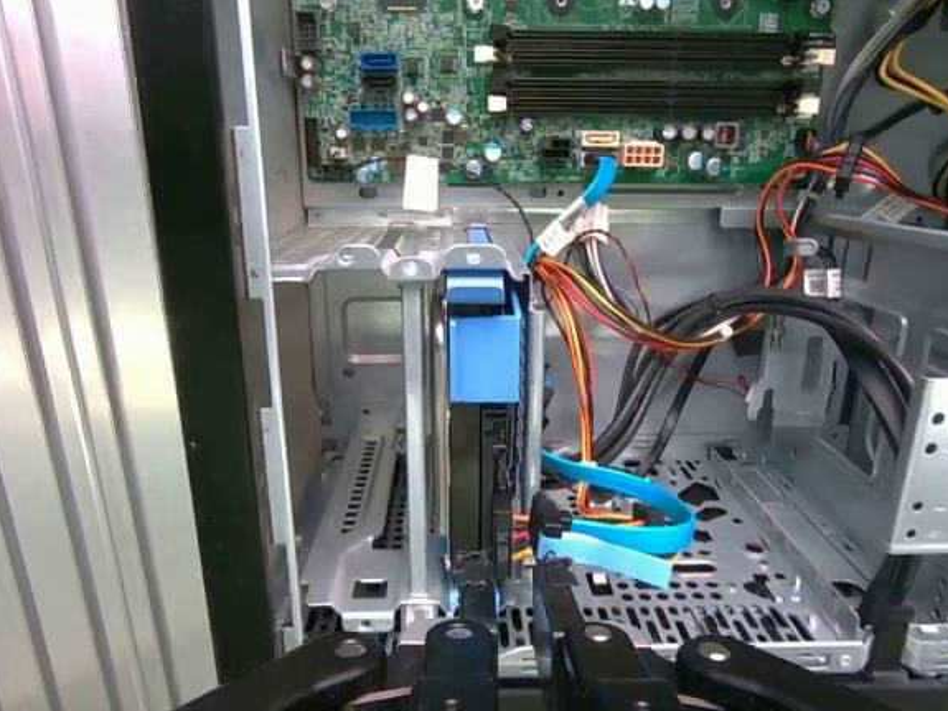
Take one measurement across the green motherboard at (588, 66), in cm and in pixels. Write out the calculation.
True size ≈ 24.1 cm
Edge pixels: (299, 66), (821, 66)
Size in the image = 821 − 299 = 522 px
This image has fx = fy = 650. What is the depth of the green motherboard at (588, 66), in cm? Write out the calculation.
Distance = focal length × true size ÷ size in the image = 650 × 24.1 ÷ 522 = 30.0 cm
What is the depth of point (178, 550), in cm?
39.6
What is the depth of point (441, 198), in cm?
32.6
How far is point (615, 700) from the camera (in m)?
0.088
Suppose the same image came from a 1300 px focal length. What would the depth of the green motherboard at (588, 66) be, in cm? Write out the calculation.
Distance = focal length × true size ÷ size in the image = 1300 × 24.1 ÷ 522 = 60.0 cm
